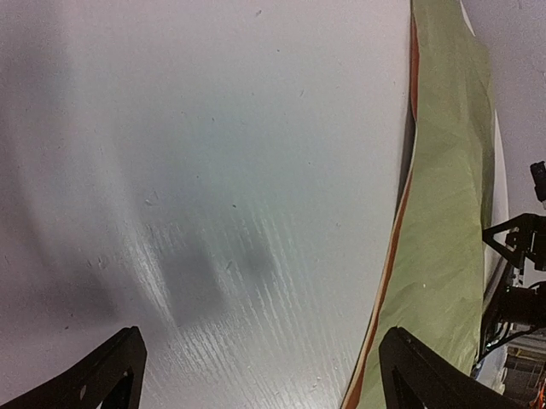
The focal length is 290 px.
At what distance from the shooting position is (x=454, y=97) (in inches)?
10.69

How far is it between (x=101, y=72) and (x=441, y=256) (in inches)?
11.51

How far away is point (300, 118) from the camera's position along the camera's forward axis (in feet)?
0.485

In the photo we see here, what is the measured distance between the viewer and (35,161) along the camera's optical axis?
83mm

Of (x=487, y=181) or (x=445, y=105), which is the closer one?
(x=445, y=105)

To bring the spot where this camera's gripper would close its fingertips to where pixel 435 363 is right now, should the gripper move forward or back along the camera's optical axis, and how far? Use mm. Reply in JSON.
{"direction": "back", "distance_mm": 30}

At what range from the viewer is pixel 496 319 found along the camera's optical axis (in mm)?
339

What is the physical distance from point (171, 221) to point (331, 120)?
104mm

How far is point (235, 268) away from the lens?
0.128 meters

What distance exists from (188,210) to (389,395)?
107 mm

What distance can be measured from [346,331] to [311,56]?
0.557 feet

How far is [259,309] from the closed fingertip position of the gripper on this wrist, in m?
0.040

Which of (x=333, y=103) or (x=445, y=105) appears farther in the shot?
(x=445, y=105)

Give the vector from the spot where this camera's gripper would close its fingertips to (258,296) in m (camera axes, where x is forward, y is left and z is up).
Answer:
(0.040, 0.004, 0.006)

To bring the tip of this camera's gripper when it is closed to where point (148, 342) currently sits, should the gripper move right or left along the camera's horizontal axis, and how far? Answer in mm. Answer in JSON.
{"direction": "left", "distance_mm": 50}

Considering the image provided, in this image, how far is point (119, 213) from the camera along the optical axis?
0.333 ft

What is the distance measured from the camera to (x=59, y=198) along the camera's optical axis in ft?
0.292

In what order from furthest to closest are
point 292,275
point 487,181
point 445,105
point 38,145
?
point 487,181
point 445,105
point 292,275
point 38,145

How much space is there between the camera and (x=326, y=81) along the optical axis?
0.520 feet

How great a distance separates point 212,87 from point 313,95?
0.195 feet

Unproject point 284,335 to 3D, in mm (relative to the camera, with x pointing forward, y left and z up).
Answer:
(142, -10, -72)

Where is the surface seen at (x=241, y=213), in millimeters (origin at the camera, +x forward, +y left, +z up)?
(129, 11, -6)

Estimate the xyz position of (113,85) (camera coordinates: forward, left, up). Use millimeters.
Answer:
(99, 60, 45)

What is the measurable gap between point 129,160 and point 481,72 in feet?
1.739

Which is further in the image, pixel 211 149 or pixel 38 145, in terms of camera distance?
pixel 211 149

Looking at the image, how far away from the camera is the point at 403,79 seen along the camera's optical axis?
0.682ft

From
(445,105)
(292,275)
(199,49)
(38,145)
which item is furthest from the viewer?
(445,105)
